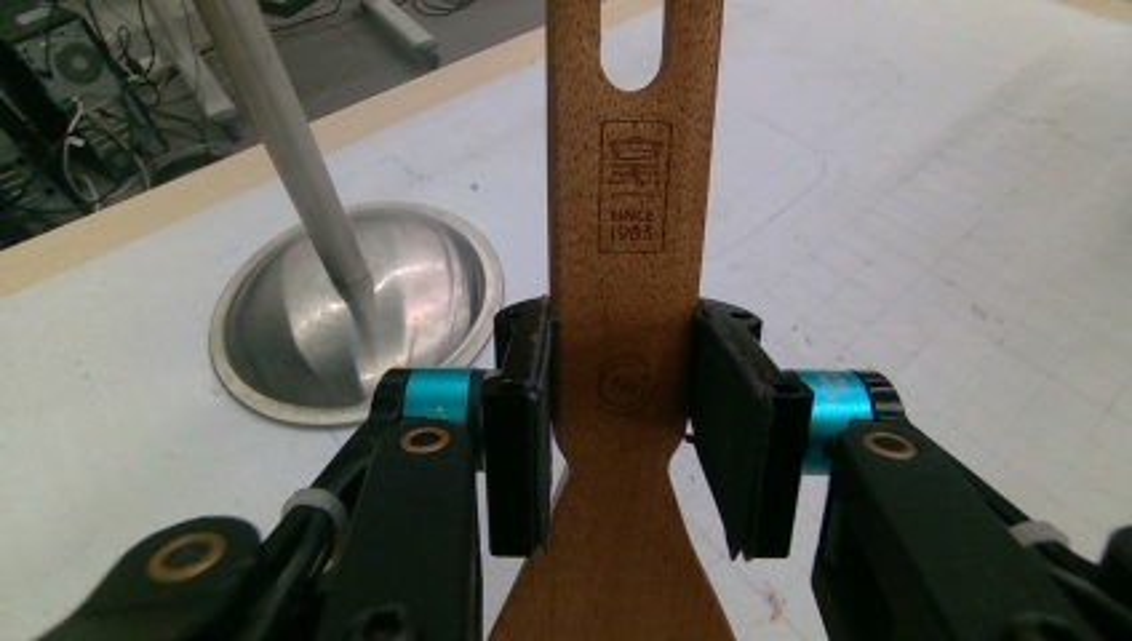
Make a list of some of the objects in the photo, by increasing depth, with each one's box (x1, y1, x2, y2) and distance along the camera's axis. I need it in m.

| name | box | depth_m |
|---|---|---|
| metal pole | [195, 0, 374, 302] | 0.186 |
| metal bowl | [211, 203, 502, 427] | 0.280 |

